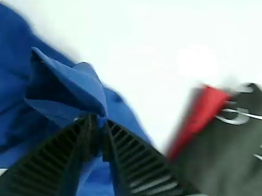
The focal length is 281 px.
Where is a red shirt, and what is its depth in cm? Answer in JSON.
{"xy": [201, 115], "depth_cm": 29.7}
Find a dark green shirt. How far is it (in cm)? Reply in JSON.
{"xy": [248, 159], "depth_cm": 27.4}
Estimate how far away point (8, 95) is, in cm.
27.2
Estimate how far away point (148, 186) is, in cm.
8.8
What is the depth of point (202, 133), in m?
0.289
